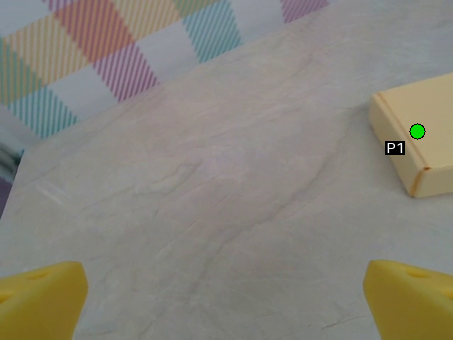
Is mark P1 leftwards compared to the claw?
No

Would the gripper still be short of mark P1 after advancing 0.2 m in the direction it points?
No

